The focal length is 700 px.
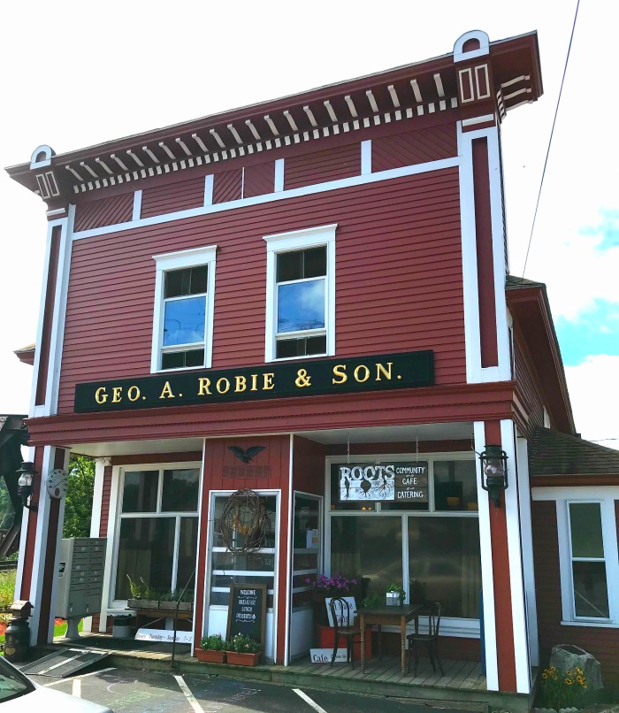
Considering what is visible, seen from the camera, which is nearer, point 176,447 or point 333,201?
point 333,201

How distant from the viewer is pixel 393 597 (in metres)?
9.94

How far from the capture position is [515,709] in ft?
26.0

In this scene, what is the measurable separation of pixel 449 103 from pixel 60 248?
732 cm

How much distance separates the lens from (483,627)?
9031 mm

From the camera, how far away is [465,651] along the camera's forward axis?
10336 mm

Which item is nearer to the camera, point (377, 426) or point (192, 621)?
point (377, 426)

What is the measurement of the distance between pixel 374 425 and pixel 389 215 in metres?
3.08

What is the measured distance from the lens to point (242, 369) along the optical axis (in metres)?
10.7

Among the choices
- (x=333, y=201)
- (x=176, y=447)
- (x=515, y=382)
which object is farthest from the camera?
(x=176, y=447)

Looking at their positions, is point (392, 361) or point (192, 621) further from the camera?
point (192, 621)

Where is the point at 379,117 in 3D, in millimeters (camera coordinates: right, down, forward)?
(1053, -3582, 10484)

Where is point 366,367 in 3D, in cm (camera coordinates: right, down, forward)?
(79, 15, 976)

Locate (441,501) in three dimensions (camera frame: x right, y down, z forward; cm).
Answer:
(210, 229, 1110)

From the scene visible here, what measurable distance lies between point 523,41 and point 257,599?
331 inches

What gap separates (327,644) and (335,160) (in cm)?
721

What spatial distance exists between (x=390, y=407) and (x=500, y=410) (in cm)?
146

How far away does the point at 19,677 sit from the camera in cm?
511

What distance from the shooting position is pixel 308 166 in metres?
11.0

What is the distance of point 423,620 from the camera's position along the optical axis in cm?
1066

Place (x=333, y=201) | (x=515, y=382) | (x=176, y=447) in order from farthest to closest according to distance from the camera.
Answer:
(x=176, y=447), (x=333, y=201), (x=515, y=382)

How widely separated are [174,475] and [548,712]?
7.52 metres

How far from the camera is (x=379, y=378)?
31.6ft
